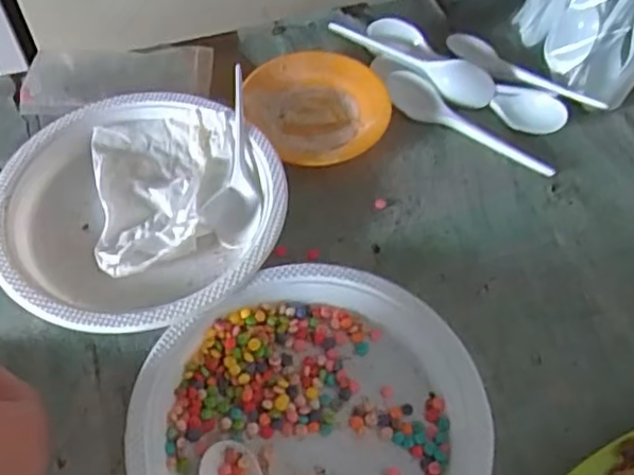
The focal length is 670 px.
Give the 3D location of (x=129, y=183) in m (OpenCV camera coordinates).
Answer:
(-0.140, -0.040, 0.497)

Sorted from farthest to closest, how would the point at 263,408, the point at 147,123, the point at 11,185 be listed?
1. the point at 147,123
2. the point at 11,185
3. the point at 263,408

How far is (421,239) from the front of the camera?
0.491 metres

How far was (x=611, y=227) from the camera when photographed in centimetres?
50.4

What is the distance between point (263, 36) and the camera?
0.616 metres

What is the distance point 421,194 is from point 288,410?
0.652 feet

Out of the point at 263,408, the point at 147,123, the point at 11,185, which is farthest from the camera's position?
the point at 147,123

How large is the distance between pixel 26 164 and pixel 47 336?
0.138 m

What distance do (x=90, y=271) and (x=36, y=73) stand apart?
0.211m

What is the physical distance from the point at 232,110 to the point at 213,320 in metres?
0.177

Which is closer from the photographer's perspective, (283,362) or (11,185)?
(283,362)

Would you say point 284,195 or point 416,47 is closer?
point 284,195

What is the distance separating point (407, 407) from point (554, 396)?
0.317 ft

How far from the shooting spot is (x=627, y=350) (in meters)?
0.446

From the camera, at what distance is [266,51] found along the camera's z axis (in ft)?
2.005

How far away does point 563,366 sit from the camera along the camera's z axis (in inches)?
17.21

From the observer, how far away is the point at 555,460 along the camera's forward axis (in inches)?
15.75

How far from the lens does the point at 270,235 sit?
0.464 m

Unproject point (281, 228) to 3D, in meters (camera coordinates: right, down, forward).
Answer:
(-0.025, -0.006, 0.470)

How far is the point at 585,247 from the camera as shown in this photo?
49.1cm

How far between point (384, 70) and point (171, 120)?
184 millimetres

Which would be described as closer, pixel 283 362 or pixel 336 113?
pixel 283 362

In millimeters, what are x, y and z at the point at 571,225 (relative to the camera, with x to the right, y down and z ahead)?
(192, -9, 501)
